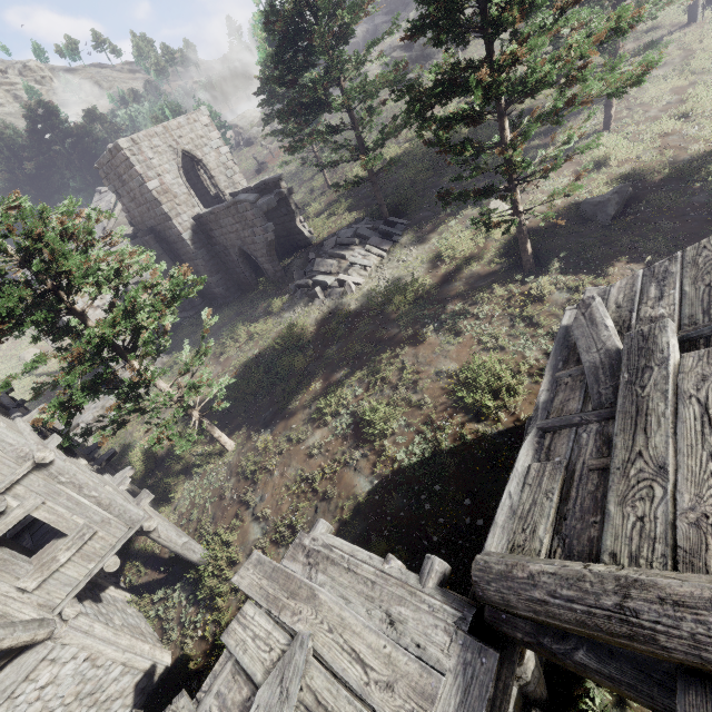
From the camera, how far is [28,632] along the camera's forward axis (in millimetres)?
6559

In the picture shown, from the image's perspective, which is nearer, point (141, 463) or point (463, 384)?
point (463, 384)

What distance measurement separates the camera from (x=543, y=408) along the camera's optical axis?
4520 millimetres

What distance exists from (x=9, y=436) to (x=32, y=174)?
5501 centimetres

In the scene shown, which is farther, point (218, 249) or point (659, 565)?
point (218, 249)

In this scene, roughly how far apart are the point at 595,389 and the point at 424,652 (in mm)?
3190

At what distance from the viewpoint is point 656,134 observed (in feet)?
48.1

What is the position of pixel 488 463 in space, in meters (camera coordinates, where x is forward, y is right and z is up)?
(8.18, 3.05, -2.47)

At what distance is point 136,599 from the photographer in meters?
10.9

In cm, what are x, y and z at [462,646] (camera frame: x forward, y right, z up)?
(300, 90, -245)

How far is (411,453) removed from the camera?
30.3 feet

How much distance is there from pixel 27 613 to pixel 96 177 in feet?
180

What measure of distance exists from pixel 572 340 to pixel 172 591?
12315 mm

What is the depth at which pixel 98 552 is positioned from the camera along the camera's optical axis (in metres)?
8.00

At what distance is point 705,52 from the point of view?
54.1 ft

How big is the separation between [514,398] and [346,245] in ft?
39.6

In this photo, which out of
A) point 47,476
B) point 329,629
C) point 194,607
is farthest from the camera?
point 194,607

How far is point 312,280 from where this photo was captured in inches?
711

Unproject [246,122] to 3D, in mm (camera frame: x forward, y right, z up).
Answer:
(79000, -24317, 51720)

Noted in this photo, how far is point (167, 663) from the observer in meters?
9.01

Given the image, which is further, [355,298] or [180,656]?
[355,298]

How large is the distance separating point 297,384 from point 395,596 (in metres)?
10.4

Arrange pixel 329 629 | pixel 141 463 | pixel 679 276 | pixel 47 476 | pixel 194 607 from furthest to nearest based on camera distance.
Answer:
pixel 141 463 → pixel 194 607 → pixel 47 476 → pixel 679 276 → pixel 329 629
